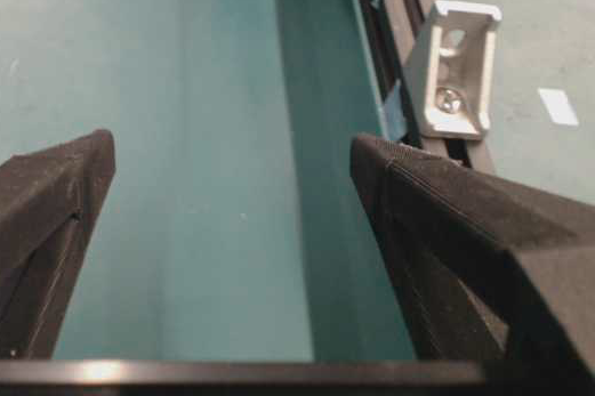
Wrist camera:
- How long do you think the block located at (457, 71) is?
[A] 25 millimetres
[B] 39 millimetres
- B
